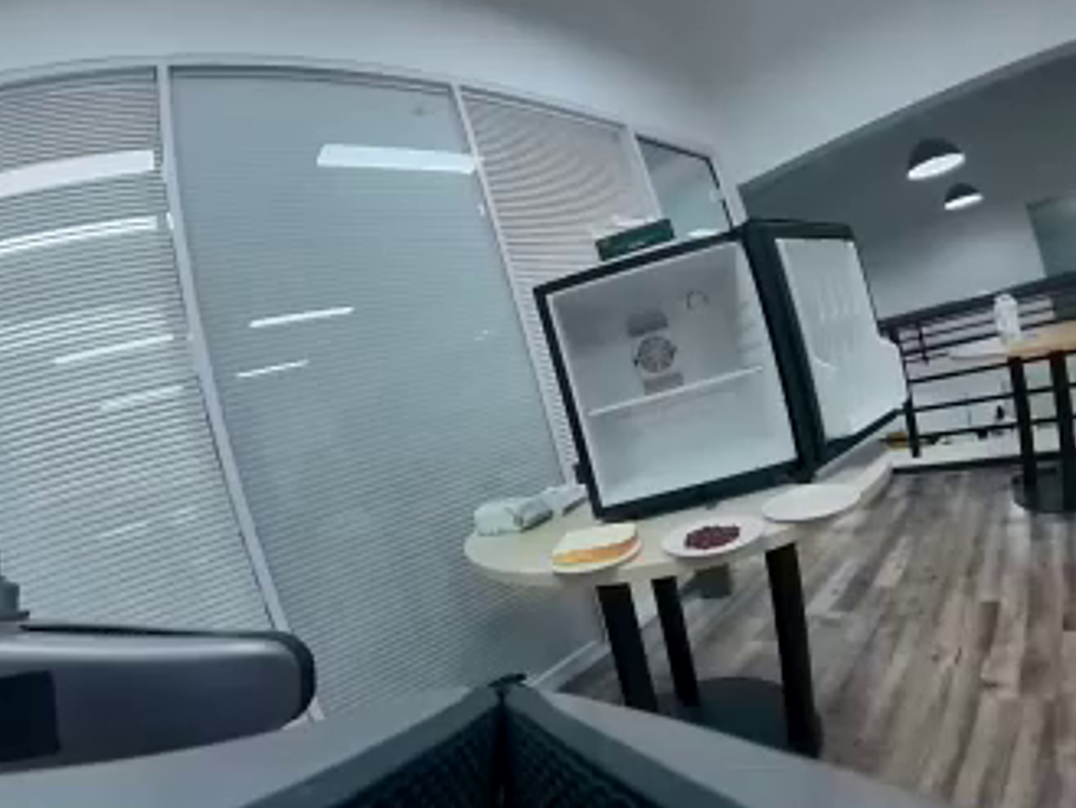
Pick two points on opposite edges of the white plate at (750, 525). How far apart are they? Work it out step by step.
Real span ≈ 14.9 cm
Opposite edges: (662, 544), (759, 528)
Apparent span = √((759 − 662)² + (544 − 528)²) = 98 px
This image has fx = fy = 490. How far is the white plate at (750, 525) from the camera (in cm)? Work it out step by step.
Distance = focal length × real span / apparent span = 490 × 14.9 / 98 = 74.5 cm
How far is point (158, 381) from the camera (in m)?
1.141
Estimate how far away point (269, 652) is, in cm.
11.7
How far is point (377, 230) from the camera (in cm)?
155.4
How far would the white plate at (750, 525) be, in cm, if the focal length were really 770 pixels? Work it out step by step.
Distance = focal length × real span / apparent span = 770 × 14.9 / 98 = 117.1 cm
